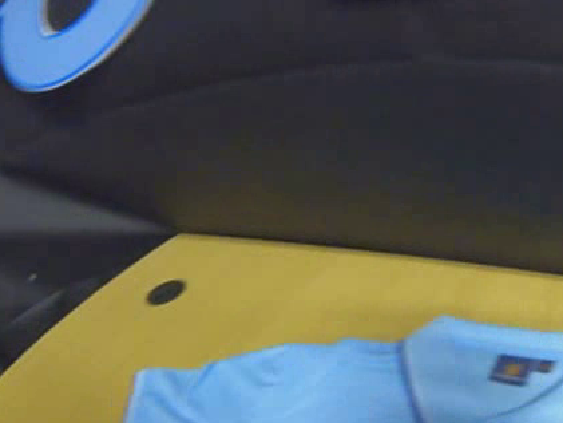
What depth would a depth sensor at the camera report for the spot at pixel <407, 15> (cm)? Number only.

19.8

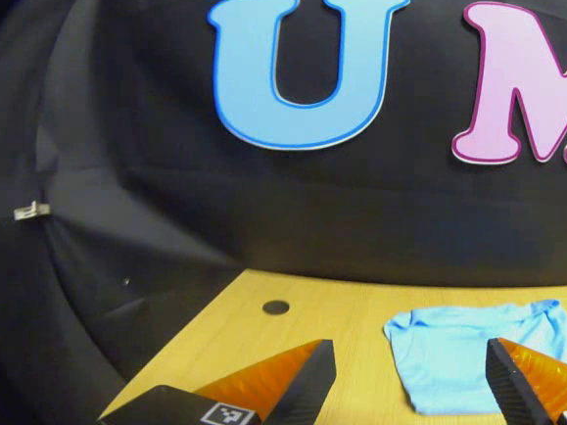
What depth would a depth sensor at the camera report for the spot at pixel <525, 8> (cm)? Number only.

28.3

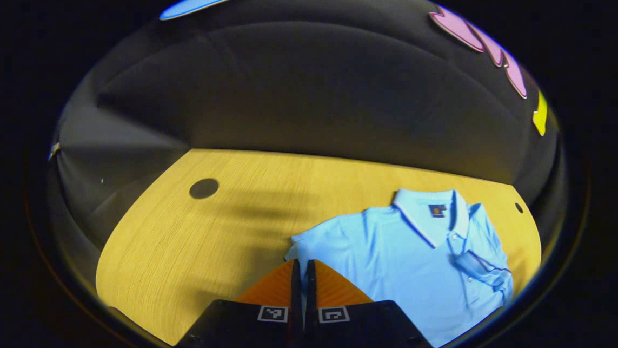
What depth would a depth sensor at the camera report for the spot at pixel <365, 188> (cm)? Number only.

28.1

